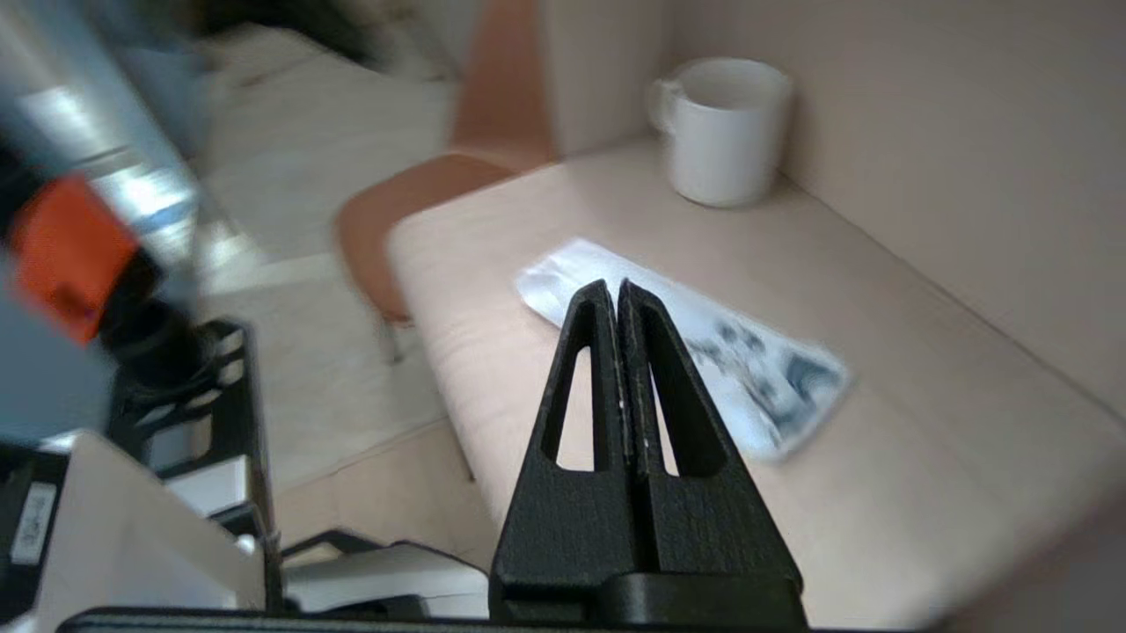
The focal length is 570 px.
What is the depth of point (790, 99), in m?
0.473
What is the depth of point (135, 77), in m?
1.863
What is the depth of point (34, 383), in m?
0.890
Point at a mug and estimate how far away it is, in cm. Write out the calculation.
Position in the image: (725, 148)
Endpoints: (702, 204), (726, 58)
Apparent size = √((726 − 702)² + (204 − 58)²) = 148 px
Actual size ≈ 12.6 cm
Distance from the camera = focal length × actual size / apparent size = 570 × 12.6 / 148 = 48.5 cm
